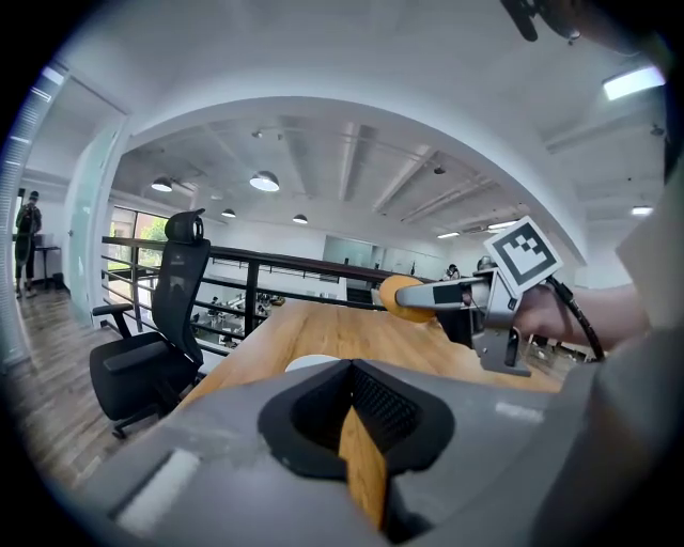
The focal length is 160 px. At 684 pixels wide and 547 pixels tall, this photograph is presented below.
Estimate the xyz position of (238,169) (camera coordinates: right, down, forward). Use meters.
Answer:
(-3.230, -3.273, 3.906)

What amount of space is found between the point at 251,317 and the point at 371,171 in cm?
453.3

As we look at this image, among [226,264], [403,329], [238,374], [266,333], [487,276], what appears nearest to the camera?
[487,276]

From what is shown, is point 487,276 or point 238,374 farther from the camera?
point 238,374

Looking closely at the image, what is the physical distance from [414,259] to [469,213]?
2.662m

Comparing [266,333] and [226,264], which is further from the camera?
[226,264]

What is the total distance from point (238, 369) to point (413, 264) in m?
6.643

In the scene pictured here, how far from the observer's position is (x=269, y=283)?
6.275 meters

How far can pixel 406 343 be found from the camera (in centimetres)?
54.0

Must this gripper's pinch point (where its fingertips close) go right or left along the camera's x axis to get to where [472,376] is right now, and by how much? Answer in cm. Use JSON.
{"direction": "right", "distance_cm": 36.2}

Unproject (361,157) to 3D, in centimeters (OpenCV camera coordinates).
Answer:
(43.1, -288.9, 341.1)

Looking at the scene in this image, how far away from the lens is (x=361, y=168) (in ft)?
12.653

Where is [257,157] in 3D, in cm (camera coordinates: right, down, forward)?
(-233.6, -317.8, 345.1)

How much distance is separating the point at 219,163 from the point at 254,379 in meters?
5.920

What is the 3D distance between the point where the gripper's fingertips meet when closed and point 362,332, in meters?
0.509

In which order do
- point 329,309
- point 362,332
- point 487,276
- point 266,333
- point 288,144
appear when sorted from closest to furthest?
point 487,276, point 266,333, point 362,332, point 329,309, point 288,144

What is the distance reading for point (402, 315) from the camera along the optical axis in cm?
21.4

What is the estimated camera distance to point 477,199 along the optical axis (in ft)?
11.278

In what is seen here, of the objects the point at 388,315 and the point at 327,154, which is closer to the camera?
the point at 388,315

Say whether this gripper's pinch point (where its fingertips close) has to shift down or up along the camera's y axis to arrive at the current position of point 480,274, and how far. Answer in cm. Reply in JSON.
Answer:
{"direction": "up", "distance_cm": 5.5}

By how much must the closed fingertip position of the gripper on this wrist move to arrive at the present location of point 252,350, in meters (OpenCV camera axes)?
(-0.237, 0.136, 0.242)

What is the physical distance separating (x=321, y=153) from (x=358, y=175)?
4.203 feet

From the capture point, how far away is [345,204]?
19.163 ft

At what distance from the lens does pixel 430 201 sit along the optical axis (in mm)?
4573

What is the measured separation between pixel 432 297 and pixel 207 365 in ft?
4.838

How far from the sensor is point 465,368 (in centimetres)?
38.9

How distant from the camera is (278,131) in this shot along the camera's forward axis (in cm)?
256.7
